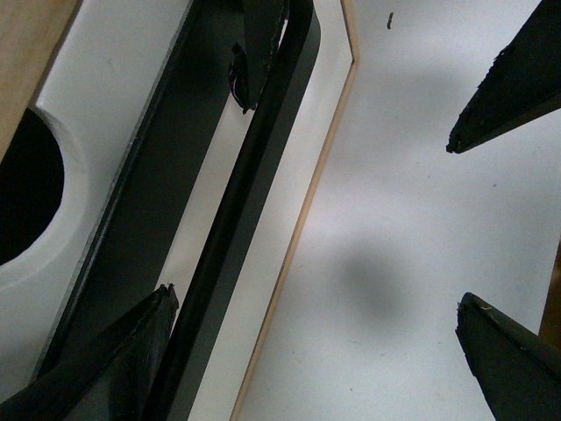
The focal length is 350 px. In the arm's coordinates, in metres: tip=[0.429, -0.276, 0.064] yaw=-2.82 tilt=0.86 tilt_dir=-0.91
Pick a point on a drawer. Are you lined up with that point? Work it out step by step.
Drawer: pixel (123, 105)
Spot straight below the gripper: (367, 304)
Error right in the picture ~ -0.037 m
Error up in the picture ~ 0.043 m
Picture right, in the arm's axes = (cos(yaw), sin(yaw)) = (cos(-2.82), sin(-2.82)) = (-0.949, -0.316)
Picture up, in the arm's axes = (-sin(yaw), cos(yaw)) = (0.316, -0.949)
Move = error right * picture right + error up * picture up = -0.037 * (-0.949, -0.316) + 0.043 * (0.316, -0.949) = (0.049, -0.029) m
New position = tip + move = (0.429, -0.276) + (0.049, -0.029) = (0.478, -0.305) m
Distance to move = sqrt(0.049**2 + (-0.029)**2) = 0.057 m
Lined up (within 0.02 m)? 0.057 >= 0.02, so no
